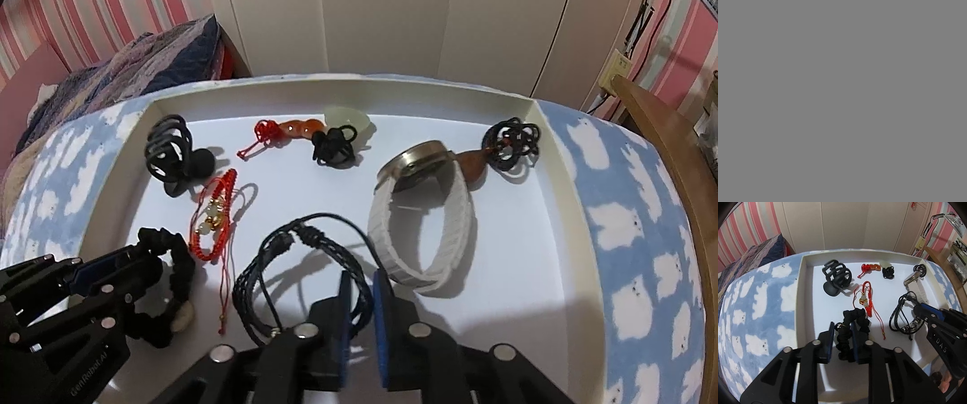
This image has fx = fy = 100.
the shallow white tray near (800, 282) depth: 0.143 metres
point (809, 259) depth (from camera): 0.174 metres
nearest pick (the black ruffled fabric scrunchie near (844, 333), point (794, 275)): the black ruffled fabric scrunchie near (844, 333)
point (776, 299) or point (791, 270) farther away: point (791, 270)
